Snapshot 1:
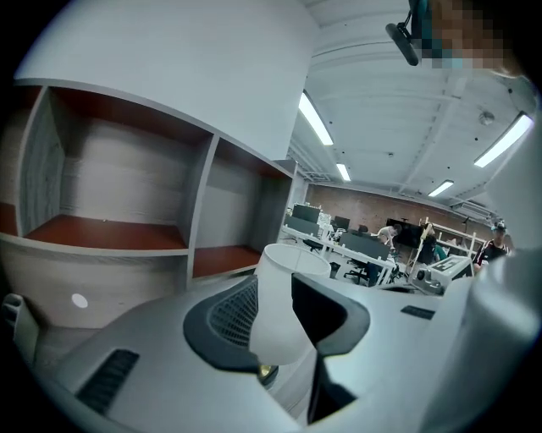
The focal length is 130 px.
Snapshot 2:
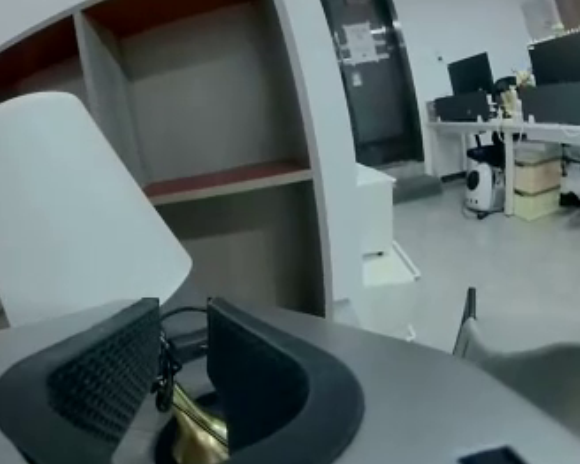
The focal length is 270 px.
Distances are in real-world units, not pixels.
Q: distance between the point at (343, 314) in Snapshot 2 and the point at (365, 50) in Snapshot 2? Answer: 324 centimeters.
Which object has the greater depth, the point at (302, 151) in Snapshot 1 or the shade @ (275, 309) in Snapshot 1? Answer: The point at (302, 151) in Snapshot 1.
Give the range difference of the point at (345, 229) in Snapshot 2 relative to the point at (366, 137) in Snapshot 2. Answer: -264 centimeters.
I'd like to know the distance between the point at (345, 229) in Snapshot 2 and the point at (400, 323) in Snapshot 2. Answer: 69 centimeters.
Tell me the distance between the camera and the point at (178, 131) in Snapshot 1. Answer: 18 centimeters.
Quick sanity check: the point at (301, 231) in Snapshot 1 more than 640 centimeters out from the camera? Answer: No.
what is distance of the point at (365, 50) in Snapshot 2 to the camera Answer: 277 centimeters.
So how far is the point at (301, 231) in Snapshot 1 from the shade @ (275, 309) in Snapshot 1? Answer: 257 centimeters.
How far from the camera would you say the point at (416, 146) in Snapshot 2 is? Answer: 327 centimeters.
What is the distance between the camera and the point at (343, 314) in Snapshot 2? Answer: 53 centimeters.
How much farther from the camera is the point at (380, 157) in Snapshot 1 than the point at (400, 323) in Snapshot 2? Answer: 150 centimeters.
